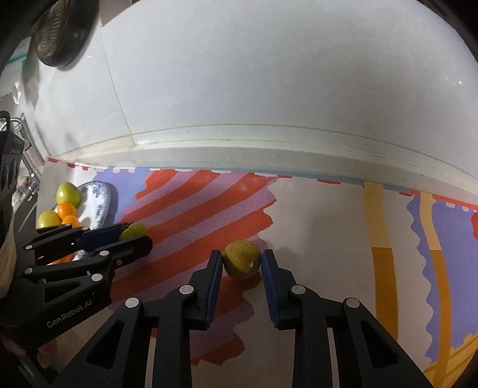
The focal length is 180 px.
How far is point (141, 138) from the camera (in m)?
0.23
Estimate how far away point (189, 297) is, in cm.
7.0
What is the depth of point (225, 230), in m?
0.17
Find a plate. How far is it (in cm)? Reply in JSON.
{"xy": [100, 196], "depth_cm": 21.6}
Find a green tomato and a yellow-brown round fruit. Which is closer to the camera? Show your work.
Green tomato: pixel (135, 230), depth ≈ 13.8 cm
Yellow-brown round fruit: pixel (241, 264), depth ≈ 11.4 cm
Depths: 11.4 < 13.8
Answer: yellow-brown round fruit
